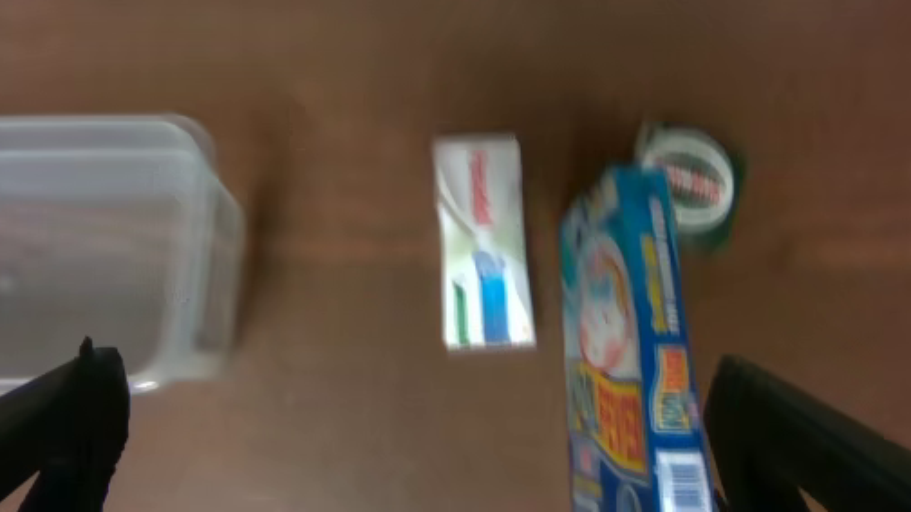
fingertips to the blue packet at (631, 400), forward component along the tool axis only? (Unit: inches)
Approx. 4.5 inches.
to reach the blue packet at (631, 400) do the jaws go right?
Yep.
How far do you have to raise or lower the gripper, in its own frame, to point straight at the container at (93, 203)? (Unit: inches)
Down 3.9 inches.
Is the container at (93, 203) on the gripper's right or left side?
Left.
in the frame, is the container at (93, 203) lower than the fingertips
Nope.
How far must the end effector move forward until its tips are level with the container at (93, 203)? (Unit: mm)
Approx. 268 millimeters.
